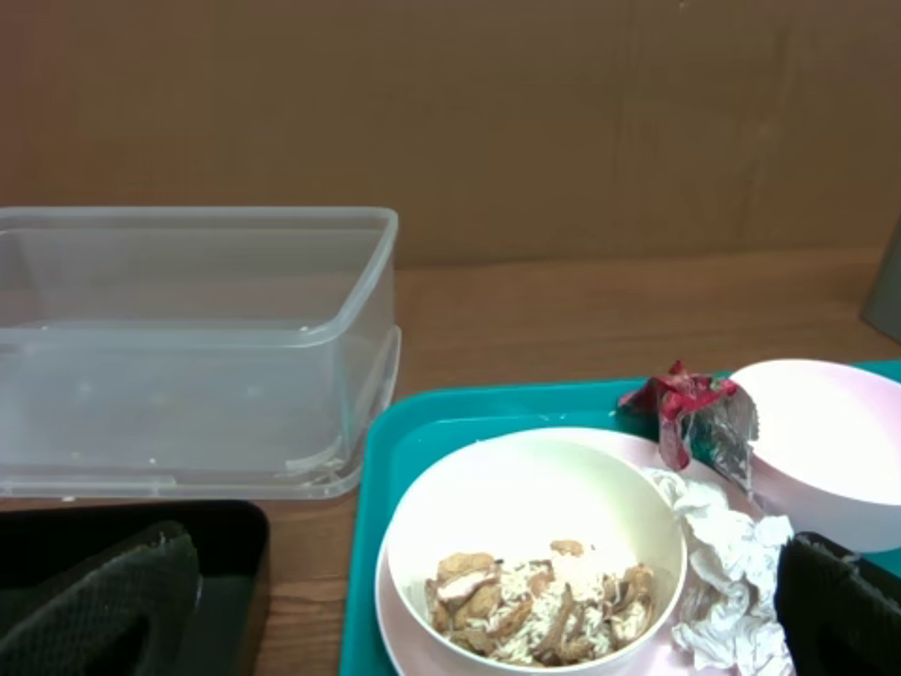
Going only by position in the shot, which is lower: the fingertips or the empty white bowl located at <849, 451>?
the fingertips

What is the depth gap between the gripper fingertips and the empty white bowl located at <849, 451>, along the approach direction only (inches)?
8.7

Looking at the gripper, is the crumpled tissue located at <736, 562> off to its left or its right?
right

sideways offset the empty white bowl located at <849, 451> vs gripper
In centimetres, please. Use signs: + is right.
+21.1

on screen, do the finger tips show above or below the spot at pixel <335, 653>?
above

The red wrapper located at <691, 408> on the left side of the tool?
no

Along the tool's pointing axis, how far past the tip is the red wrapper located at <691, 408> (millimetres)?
173

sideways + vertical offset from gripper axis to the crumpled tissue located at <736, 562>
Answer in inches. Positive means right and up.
[+3.8, -4.2]

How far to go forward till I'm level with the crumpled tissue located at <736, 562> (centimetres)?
10.1

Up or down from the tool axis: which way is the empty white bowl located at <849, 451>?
down

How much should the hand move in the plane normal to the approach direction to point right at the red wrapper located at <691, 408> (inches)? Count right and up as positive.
[+3.8, -3.3]

